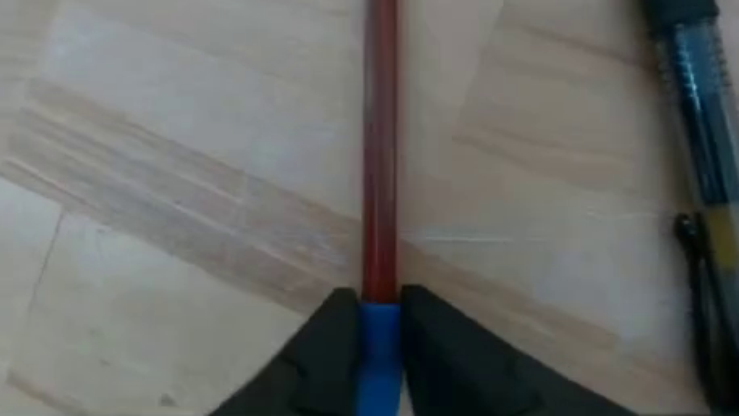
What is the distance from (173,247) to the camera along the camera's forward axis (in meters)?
0.101

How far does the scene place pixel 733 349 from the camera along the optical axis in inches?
3.35

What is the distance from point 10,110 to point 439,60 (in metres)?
0.089

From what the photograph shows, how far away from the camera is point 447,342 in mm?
80

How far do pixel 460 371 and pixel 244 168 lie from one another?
0.177 ft

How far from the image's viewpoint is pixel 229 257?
9.9 centimetres

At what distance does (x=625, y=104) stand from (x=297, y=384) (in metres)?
0.070

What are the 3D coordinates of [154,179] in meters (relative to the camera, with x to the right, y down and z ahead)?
(-0.043, -0.006, 0.101)

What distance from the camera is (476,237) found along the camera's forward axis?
0.310ft

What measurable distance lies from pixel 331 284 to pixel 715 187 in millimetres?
65

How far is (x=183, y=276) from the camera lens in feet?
0.329

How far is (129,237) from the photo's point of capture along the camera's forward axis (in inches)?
4.00

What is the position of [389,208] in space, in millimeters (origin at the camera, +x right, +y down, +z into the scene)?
(3, 0, 94)

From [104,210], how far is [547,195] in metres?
0.085

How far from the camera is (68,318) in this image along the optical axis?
0.339ft

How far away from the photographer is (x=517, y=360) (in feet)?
0.242

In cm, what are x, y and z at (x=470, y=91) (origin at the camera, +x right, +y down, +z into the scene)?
(1.8, -2.1, 9.4)

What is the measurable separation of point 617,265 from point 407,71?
0.049m
